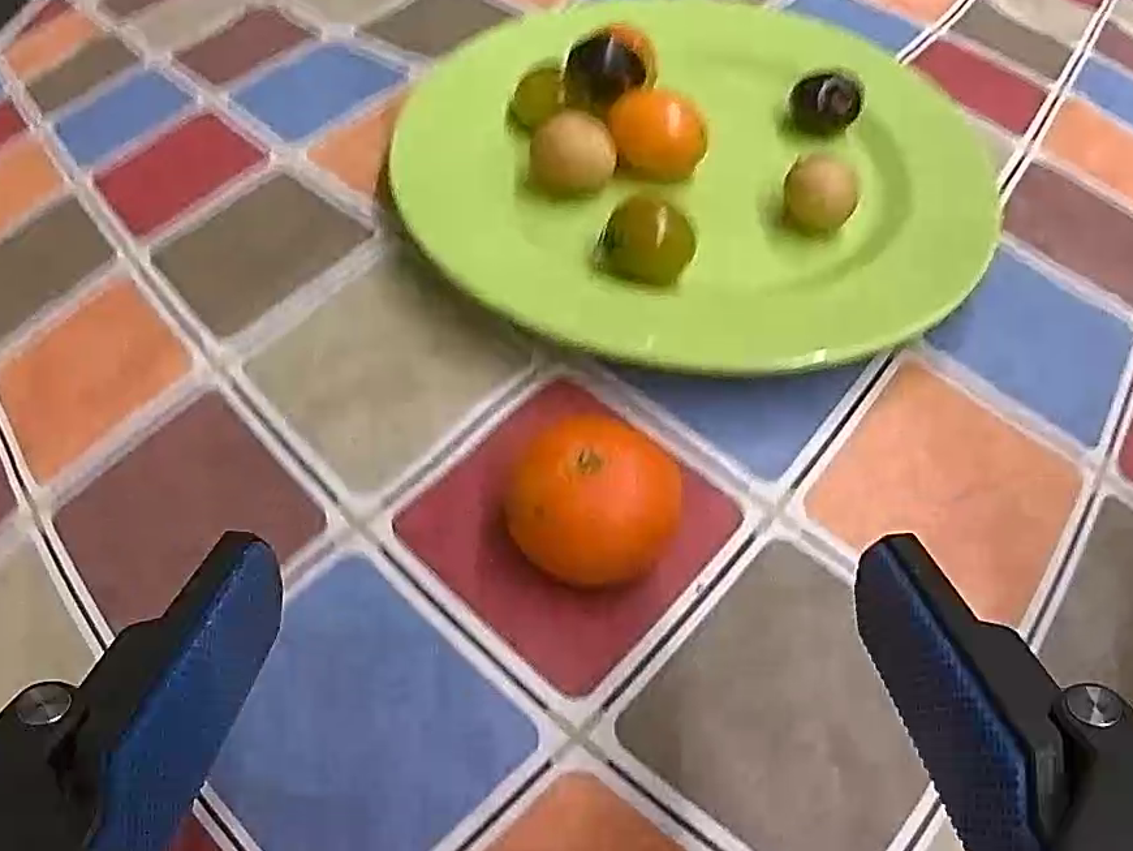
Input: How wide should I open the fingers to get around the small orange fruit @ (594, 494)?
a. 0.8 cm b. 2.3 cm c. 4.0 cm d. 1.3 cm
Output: c. 4.0 cm
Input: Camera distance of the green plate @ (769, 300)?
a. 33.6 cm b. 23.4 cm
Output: b. 23.4 cm
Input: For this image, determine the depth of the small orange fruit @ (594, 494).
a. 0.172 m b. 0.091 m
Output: a. 0.172 m
